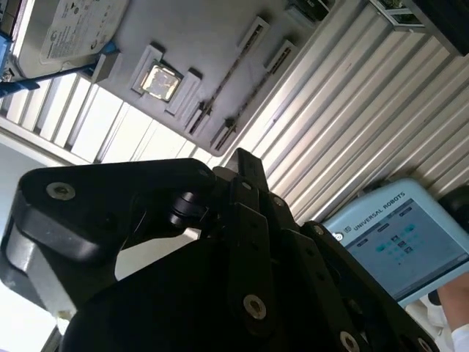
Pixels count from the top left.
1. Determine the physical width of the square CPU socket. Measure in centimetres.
About 3.3 cm, judging by the image.
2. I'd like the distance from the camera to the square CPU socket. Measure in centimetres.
31.8 cm, roughly.
